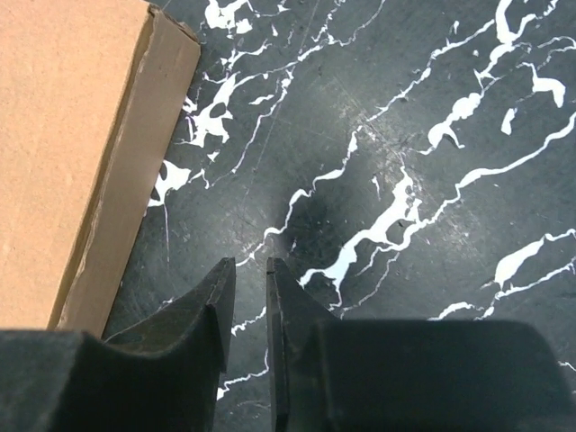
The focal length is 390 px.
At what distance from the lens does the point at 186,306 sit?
0.306 feet

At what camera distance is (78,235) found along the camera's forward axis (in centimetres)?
15.9

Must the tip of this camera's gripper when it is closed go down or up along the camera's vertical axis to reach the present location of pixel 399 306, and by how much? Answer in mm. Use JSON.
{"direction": "down", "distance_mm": 26}

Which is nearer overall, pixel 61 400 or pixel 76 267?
pixel 61 400

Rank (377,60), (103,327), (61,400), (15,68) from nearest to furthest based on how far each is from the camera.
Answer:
1. (61,400)
2. (15,68)
3. (377,60)
4. (103,327)

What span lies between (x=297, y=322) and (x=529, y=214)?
0.15 m

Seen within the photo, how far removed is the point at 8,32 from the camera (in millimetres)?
151

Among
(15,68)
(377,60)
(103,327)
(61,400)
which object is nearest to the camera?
(61,400)

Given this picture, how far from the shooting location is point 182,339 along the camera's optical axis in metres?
0.07

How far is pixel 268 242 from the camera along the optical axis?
0.20 meters

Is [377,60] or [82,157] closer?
[82,157]

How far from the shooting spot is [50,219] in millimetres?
159

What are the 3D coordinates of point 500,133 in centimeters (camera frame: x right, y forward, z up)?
(9.5, 17.9, 3.7)

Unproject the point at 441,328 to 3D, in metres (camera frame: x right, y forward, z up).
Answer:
(0.013, 0.034, -0.010)

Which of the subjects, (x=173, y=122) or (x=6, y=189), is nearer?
(x=6, y=189)

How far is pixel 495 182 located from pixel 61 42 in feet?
0.63

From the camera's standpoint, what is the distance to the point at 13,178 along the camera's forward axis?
0.16 meters

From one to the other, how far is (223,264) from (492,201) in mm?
127

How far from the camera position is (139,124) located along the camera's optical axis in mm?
162

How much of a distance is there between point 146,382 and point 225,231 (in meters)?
0.16

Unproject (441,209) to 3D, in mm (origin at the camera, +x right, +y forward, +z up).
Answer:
(72, 187, 3)

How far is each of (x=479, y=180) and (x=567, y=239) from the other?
47 mm

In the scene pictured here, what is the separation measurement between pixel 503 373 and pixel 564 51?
0.19 metres

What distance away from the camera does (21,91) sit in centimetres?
15.3

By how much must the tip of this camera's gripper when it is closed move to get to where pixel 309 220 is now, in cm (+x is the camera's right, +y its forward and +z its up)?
(2.6, 4.8, 1.7)

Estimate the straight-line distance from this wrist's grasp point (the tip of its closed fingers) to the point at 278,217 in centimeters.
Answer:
5.4

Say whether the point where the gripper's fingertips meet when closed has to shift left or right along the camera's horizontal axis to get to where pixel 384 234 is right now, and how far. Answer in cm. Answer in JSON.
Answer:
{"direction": "right", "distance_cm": 6.2}
